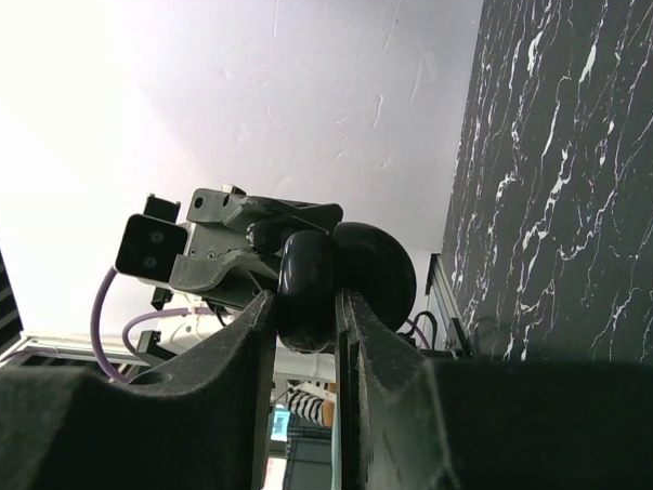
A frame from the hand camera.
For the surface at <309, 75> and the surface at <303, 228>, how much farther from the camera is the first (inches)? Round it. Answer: ~22 inches
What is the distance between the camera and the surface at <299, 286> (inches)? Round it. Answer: ~5 inches
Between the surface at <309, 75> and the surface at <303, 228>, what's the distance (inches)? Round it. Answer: ~25 inches
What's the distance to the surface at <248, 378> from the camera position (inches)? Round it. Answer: ~3 inches
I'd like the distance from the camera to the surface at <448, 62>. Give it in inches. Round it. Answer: ~27 inches
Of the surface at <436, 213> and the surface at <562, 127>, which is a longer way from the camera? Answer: the surface at <436, 213>
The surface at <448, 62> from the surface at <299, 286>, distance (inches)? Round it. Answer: ~27 inches
